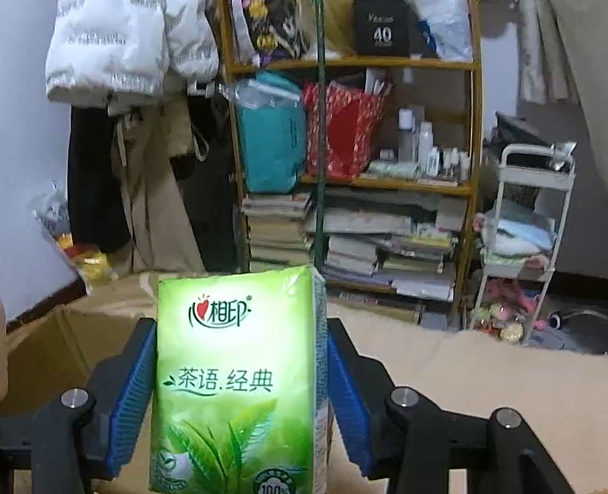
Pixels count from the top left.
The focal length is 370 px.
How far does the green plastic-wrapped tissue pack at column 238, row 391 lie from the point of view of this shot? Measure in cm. 9.3
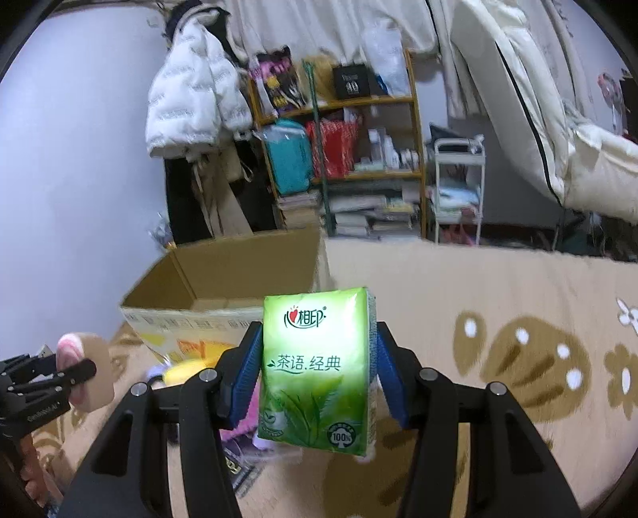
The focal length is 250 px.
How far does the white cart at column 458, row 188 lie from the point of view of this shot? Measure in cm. 85.0
